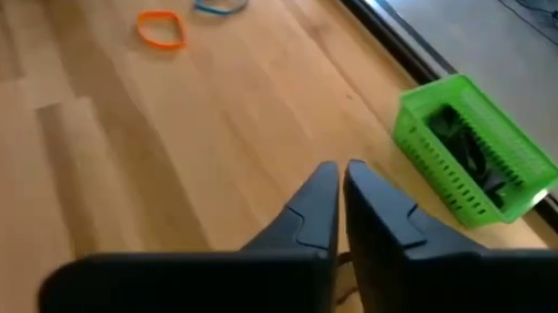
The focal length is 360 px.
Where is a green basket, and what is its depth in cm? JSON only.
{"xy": [521, 160], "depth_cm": 38.2}
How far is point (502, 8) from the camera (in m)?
2.627
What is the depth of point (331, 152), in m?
0.370
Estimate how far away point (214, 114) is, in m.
0.362
